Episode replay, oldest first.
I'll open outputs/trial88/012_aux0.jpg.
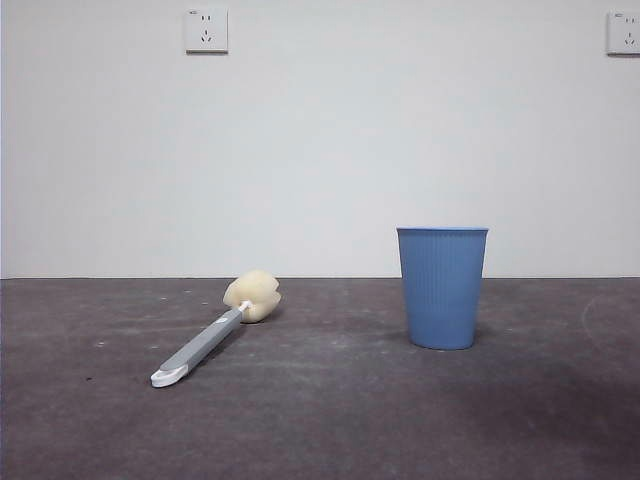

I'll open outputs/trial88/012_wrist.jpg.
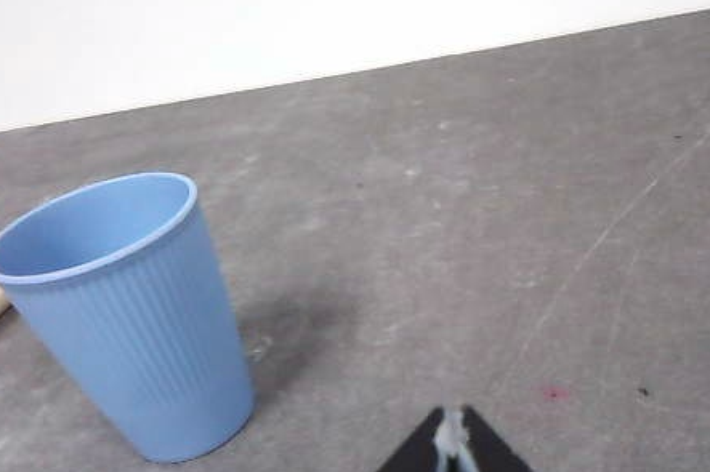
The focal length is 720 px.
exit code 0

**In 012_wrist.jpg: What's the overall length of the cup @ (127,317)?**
About 4.7 inches.

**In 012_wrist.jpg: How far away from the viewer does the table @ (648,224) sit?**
About 15.5 inches.

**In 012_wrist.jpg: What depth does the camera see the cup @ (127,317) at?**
About 10.3 inches.

